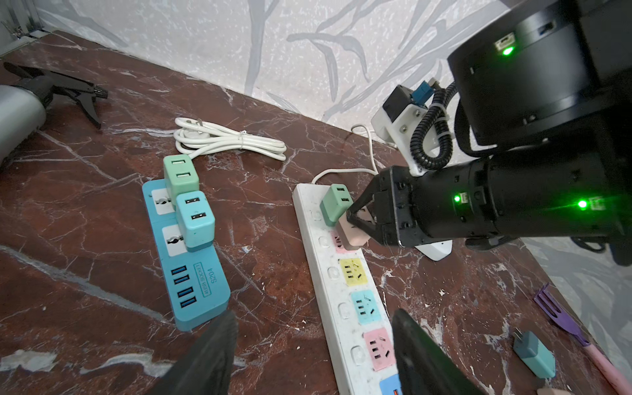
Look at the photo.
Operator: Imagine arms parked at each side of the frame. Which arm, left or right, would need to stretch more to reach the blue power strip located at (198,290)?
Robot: right
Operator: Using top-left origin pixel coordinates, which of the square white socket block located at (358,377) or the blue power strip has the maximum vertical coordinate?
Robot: the square white socket block
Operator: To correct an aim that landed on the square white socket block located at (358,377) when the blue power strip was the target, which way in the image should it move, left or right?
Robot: left
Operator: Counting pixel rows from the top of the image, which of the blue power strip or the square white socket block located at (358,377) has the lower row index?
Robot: the blue power strip
